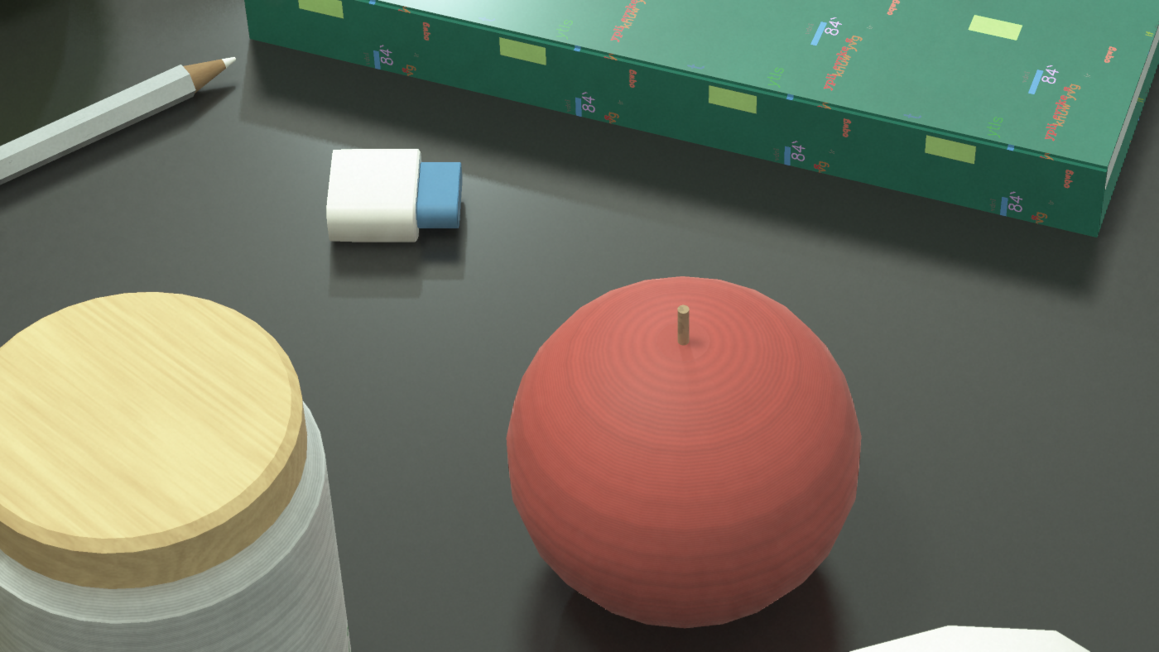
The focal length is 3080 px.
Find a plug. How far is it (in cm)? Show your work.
Position in the image: (390, 195)
Edges: (328, 195), (460, 195)
Apparent span = 460 - 328 = 132 px
Real span ~ 3.4 cm
Distance from the camera = focal length * real span / apparent span = 3080 * 3.4 / 132 = 79.3 cm
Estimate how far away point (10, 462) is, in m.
0.598
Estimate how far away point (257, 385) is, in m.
0.610
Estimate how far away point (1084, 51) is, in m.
0.803
